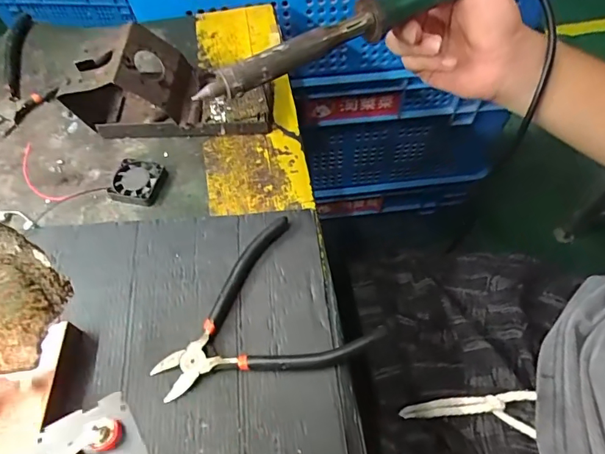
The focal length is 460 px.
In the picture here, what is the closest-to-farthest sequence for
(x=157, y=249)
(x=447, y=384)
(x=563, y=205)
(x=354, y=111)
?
(x=157, y=249)
(x=447, y=384)
(x=354, y=111)
(x=563, y=205)

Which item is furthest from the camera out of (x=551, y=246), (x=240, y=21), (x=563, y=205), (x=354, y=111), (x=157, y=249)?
(x=551, y=246)

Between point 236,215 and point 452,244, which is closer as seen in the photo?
point 236,215

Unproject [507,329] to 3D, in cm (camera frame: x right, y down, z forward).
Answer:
(18.6, 9.3, 41.8)

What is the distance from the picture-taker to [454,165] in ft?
2.929

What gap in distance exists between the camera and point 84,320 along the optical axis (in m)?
0.344

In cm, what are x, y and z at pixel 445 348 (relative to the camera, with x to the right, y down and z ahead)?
(13.3, 11.3, 42.9)

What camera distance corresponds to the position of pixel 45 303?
0.286 metres

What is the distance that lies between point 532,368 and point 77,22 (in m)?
1.548

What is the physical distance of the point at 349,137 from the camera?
2.593 ft

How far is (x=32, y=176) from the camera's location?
42.1 centimetres

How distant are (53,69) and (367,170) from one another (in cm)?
55.2

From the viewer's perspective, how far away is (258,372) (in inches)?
12.53

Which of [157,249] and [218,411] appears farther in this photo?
[157,249]

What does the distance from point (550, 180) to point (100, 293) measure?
3.187ft

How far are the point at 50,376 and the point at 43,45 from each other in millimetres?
365

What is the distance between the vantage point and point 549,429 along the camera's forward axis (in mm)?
342

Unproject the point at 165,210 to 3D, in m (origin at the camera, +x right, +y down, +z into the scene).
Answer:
(-0.117, -0.014, 0.394)

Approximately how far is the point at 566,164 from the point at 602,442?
80.4 cm

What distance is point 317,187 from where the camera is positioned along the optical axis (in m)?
0.908

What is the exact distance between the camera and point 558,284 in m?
1.156

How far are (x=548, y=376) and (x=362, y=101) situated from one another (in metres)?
0.476

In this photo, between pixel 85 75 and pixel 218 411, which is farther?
pixel 85 75
